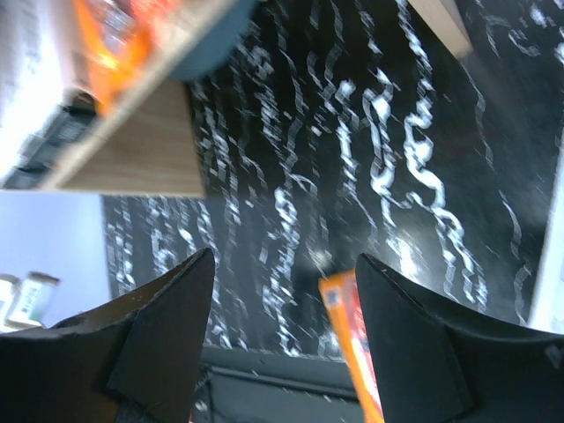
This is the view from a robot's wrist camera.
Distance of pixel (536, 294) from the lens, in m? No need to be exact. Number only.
0.26
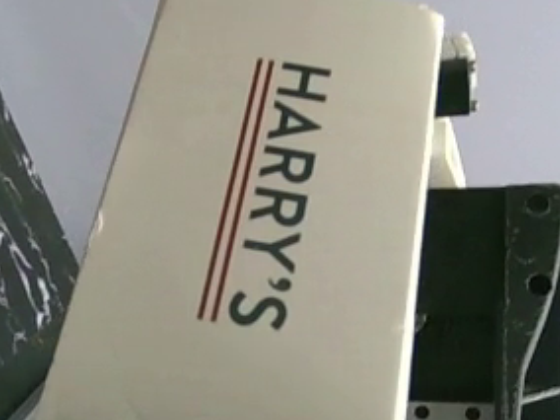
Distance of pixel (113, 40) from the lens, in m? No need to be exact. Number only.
0.76
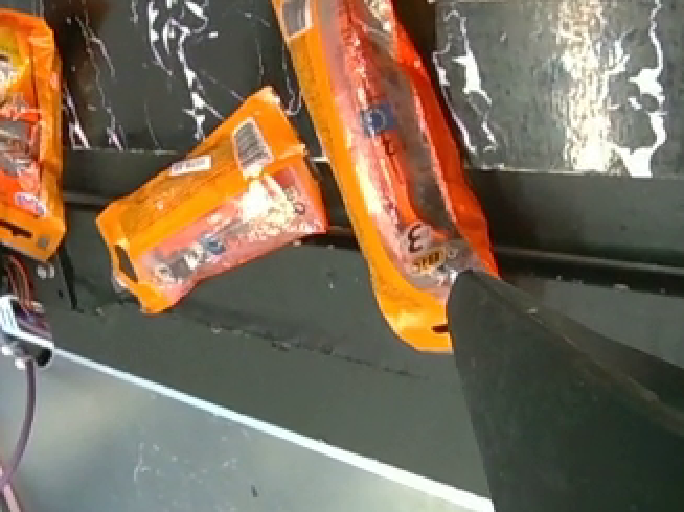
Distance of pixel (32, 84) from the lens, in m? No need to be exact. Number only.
0.47
